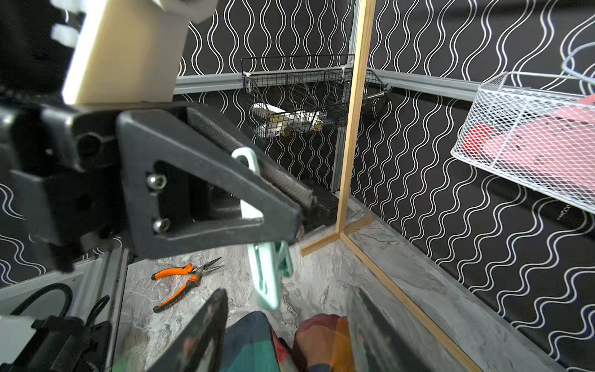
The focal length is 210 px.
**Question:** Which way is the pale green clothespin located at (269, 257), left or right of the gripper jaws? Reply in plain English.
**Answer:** Horizontally, the pale green clothespin located at (269, 257) is offset from the gripper to the left.

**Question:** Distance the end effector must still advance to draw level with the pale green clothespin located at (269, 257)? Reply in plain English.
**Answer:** Measured along the approach axis, the fingertips are short of the pale green clothespin located at (269, 257) by 0.5 inches.

